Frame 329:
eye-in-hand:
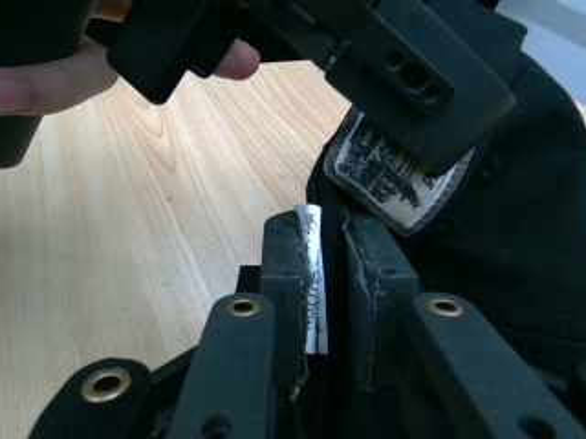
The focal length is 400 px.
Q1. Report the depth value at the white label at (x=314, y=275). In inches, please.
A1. about 3.4 in

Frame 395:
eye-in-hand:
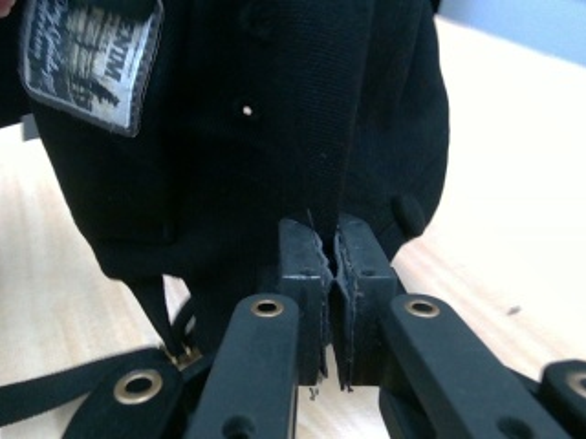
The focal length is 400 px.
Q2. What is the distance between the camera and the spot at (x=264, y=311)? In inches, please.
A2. about 2.8 in

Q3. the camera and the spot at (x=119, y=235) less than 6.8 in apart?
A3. yes

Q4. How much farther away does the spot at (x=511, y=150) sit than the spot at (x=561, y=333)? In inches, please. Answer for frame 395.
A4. about 4.7 in

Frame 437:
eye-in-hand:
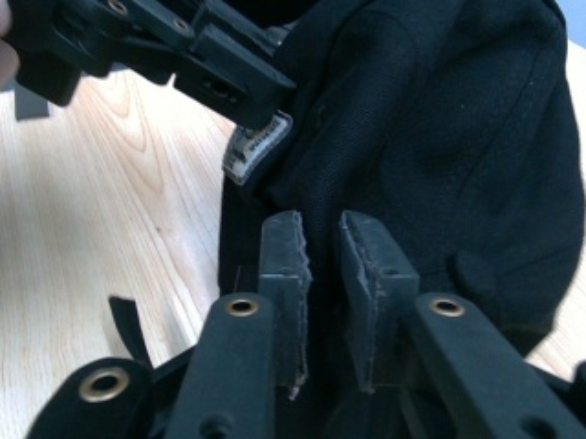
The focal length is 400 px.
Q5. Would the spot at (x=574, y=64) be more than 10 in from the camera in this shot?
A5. yes

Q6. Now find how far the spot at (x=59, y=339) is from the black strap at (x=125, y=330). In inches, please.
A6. about 1.1 in

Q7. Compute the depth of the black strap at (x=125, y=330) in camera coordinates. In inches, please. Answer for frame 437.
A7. about 7.2 in

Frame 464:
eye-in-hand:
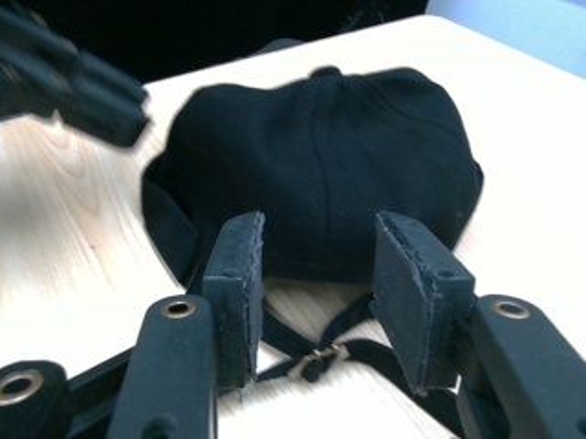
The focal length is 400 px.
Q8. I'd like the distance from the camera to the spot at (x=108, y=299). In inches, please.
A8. about 8.2 in

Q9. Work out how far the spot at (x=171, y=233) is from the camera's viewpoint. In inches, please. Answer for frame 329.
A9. about 9.2 in

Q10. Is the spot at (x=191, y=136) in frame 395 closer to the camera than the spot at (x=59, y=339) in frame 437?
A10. yes

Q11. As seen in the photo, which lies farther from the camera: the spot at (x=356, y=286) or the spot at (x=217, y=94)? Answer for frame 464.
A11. the spot at (x=356, y=286)

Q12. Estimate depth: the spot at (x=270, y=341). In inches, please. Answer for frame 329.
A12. about 2.4 in

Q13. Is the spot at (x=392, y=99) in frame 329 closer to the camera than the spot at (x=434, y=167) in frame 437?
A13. yes

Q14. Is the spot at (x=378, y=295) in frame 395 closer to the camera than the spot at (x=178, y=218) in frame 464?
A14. yes

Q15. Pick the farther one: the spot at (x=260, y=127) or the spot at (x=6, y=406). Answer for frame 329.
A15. the spot at (x=260, y=127)

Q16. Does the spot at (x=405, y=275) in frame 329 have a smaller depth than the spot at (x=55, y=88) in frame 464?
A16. yes

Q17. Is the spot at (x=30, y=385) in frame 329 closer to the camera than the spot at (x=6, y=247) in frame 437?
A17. yes

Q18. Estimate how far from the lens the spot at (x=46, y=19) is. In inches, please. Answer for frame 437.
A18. about 3.9 in

